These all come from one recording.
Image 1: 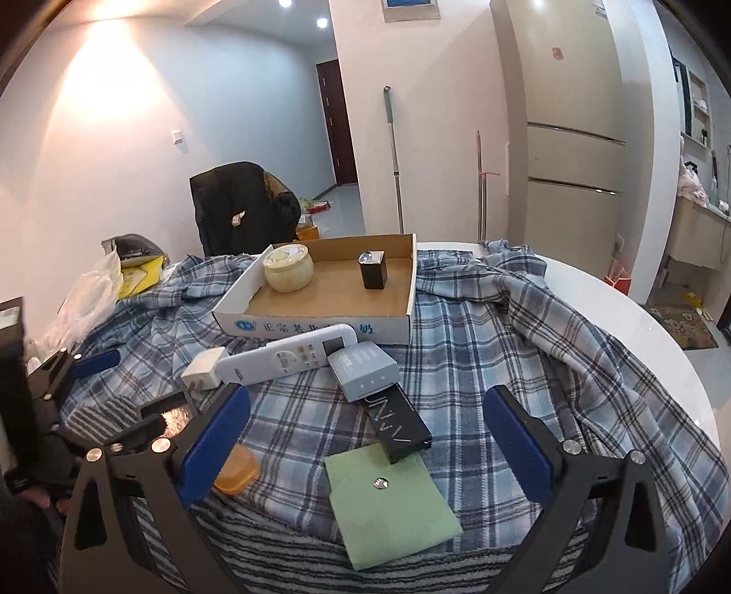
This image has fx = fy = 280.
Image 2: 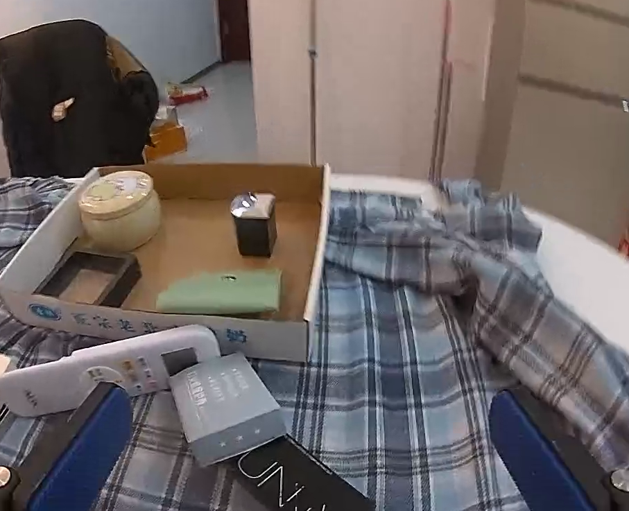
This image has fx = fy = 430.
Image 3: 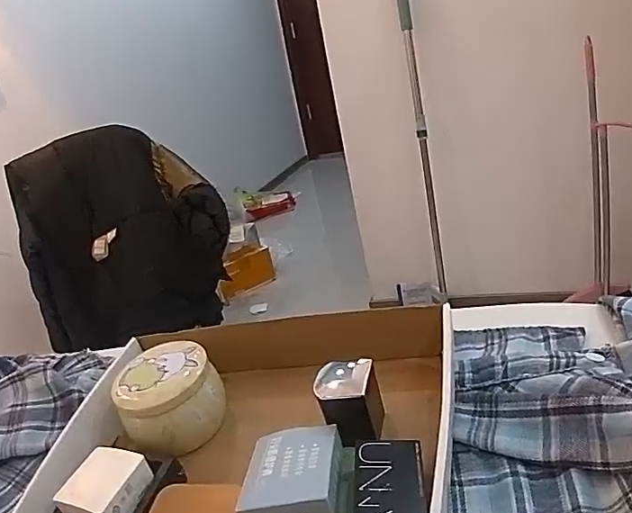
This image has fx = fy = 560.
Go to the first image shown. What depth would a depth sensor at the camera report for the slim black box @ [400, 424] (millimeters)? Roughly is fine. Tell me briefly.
Estimated at 191 millimetres.
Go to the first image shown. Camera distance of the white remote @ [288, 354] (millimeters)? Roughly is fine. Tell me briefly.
That's 259 millimetres.
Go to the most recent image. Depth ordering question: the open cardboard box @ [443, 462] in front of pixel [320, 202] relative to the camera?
Yes.
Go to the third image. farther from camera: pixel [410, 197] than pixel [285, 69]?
No.
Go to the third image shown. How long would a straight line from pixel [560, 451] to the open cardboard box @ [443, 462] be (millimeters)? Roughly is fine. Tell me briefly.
Around 77 millimetres, point to point.
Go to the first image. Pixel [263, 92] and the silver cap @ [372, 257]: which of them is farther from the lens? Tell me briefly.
Farther: pixel [263, 92]
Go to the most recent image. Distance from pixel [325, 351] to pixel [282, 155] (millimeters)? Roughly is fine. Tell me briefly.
The distance is about 3950 millimetres.
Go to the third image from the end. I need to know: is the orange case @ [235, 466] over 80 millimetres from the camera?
Yes.
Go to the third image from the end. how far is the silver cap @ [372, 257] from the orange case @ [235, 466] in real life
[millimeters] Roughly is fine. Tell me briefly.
Looks like 281 millimetres.
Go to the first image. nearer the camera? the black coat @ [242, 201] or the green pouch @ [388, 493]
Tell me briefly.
The green pouch, I think.
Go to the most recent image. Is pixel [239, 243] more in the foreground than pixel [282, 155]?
Yes.
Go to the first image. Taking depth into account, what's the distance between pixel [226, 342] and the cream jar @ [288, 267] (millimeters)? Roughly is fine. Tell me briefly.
That's roughly 130 millimetres.
